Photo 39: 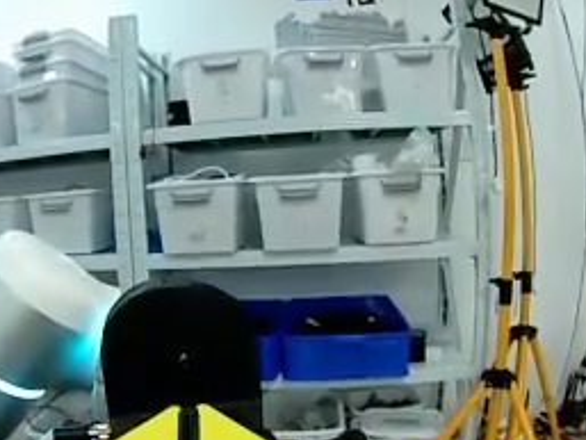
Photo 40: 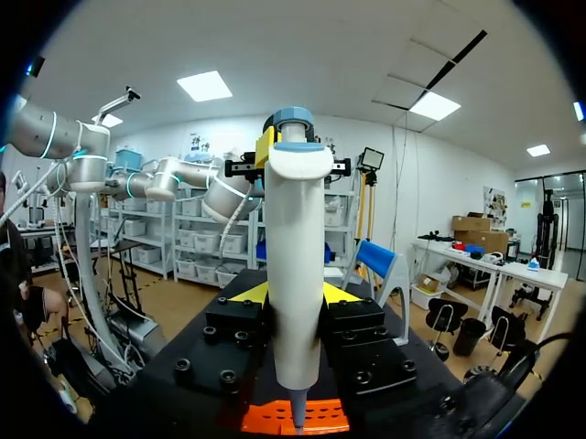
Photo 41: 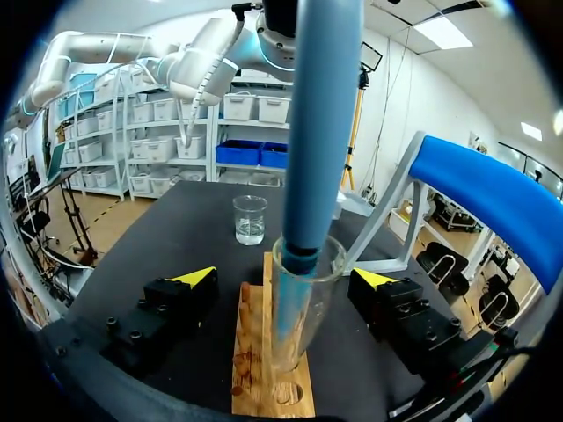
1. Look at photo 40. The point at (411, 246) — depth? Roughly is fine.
Depth: 2.7 m.
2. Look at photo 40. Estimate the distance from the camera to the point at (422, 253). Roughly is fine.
About 2.6 m from the camera.
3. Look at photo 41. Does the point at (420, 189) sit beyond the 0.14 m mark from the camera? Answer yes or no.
yes
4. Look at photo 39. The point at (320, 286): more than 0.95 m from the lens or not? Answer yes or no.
yes
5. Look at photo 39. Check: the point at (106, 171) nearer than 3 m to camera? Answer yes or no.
yes
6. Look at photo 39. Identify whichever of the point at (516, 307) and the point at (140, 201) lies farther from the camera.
That would be the point at (516, 307).
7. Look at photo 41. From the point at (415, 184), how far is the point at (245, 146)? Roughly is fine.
My estimate is 2.0 m.
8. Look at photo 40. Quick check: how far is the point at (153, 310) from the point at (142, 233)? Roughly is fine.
Just about 1.8 m.
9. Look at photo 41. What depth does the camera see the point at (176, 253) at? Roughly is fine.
0.3 m.
